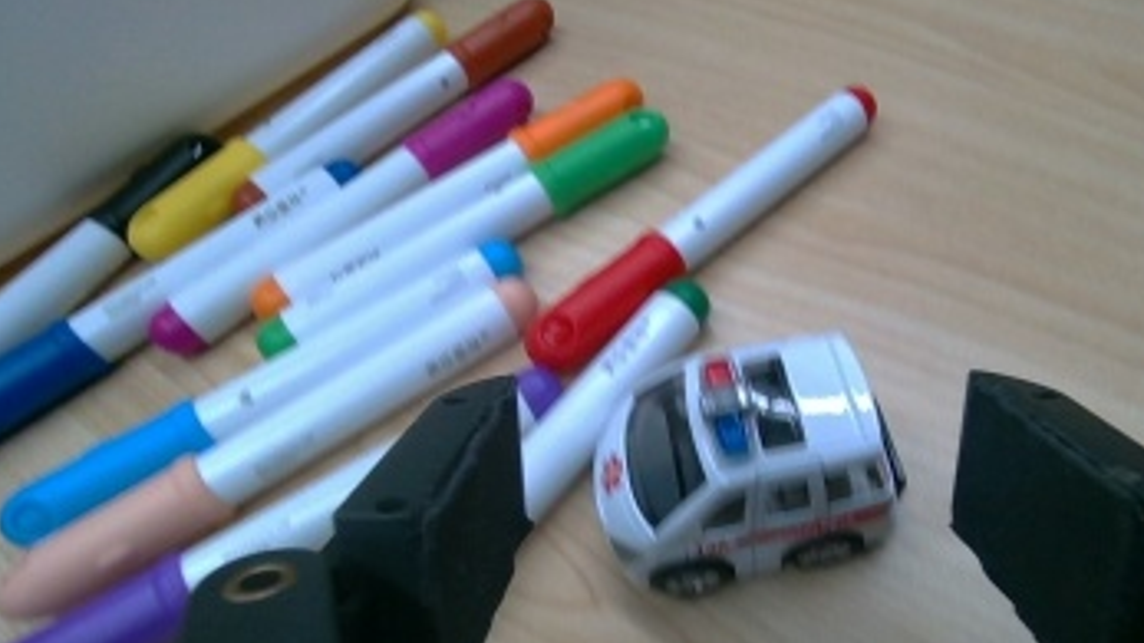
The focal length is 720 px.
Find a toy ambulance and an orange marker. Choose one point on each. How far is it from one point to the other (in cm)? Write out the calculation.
Toy ambulance: at (750, 479), depth ≈ 12.9 cm
Orange marker: at (311, 275), depth ≈ 19.9 cm
Difference in the image plane ≈ 12.4 cm
Depth difference = 19.9 − 12.9 = 7.0 cm
Straight-line distance = √(difference in the image plane² + depth difference²) = √(12.4² + 7.0²) = 14.2 cm
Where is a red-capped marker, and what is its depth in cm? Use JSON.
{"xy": [670, 248], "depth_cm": 19.1}
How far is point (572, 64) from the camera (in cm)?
26.8
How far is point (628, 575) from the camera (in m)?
0.159
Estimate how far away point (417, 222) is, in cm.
20.9
